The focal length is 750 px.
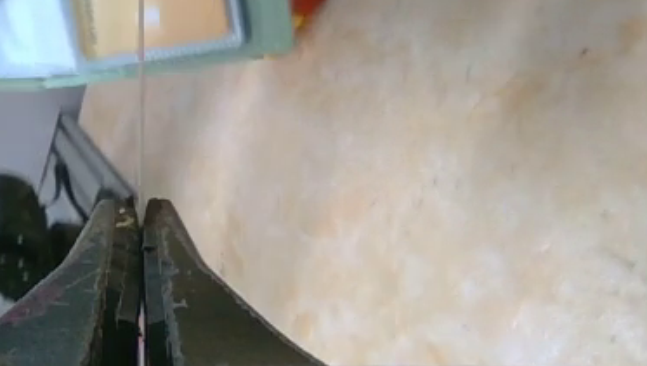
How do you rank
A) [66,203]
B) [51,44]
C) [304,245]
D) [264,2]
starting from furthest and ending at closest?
[66,203], [304,245], [51,44], [264,2]

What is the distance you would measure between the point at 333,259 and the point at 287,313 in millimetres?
49

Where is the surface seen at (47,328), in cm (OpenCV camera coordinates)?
(-3.0, 1.6, 7.9)

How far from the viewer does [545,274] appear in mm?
293

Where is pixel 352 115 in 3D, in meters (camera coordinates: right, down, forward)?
(0.014, -0.035, 0.394)

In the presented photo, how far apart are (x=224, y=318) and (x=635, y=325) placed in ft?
0.690

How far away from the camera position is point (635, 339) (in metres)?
0.266

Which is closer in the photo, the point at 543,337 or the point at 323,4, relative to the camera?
the point at 543,337

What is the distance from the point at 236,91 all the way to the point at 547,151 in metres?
0.247

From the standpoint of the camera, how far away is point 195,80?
0.551 meters

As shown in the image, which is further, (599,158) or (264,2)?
(599,158)

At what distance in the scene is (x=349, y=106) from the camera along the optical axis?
0.397 meters

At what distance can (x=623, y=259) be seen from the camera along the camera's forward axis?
271 millimetres

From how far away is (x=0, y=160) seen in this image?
31.84 inches

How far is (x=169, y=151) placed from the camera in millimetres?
571

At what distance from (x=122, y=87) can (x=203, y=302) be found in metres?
0.623

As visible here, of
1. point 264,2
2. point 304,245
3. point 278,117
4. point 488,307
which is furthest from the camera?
point 278,117

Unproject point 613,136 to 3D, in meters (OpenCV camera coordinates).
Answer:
(0.096, -0.017, 0.279)

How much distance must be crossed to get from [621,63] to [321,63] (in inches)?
7.00

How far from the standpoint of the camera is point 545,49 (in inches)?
12.02

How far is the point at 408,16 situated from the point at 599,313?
161 millimetres

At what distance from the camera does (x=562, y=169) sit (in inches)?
11.54

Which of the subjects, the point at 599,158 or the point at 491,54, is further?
the point at 491,54
